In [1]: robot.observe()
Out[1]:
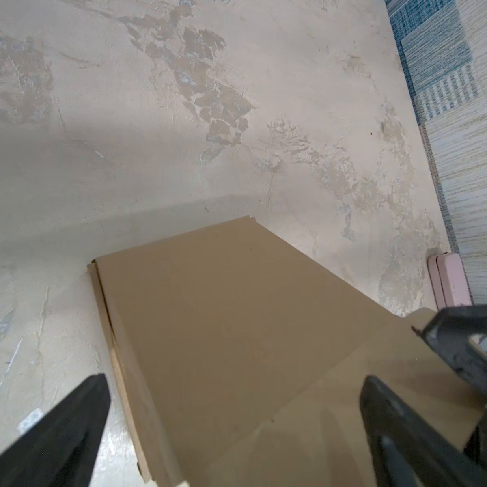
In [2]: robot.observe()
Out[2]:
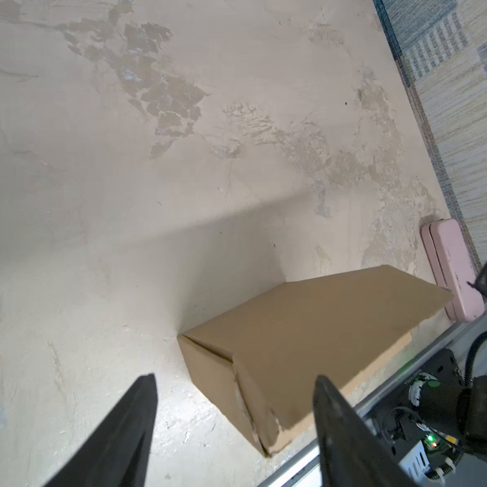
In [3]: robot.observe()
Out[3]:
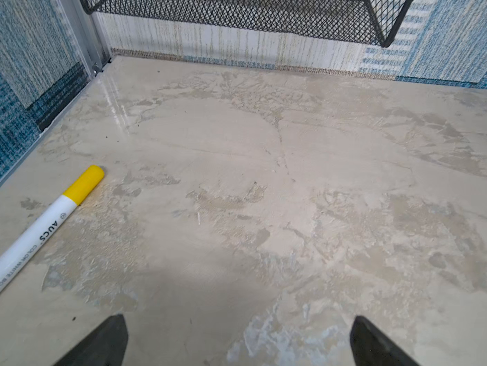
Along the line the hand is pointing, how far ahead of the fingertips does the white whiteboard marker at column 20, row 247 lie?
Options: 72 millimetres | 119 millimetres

72 millimetres

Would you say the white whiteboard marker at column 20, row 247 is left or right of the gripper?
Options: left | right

left

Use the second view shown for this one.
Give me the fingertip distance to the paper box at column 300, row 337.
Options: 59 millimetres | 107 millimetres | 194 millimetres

107 millimetres

